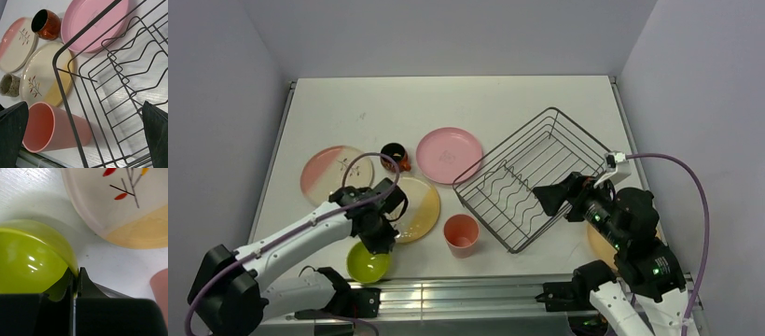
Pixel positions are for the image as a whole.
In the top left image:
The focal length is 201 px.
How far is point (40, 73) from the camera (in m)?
0.578
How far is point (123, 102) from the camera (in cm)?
40.1
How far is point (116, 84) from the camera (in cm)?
42.5
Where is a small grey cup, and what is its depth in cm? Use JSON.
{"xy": [10, 85], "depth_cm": 64.3}
